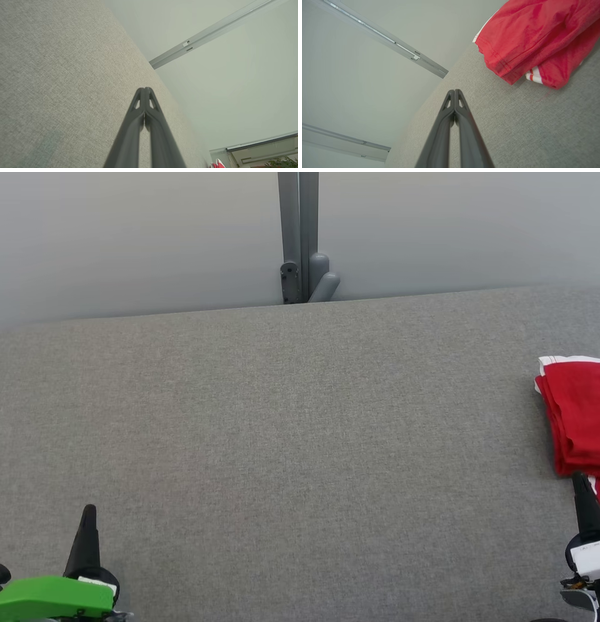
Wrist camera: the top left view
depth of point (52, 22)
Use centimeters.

roughly 17.6 centimeters

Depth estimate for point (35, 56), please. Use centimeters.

roughly 14.0 centimeters

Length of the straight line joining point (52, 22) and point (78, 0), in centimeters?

roughly 10.7 centimeters

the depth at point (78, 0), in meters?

roughly 0.249 meters

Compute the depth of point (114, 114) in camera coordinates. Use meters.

roughly 0.208 meters

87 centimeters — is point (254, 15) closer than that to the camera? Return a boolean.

true

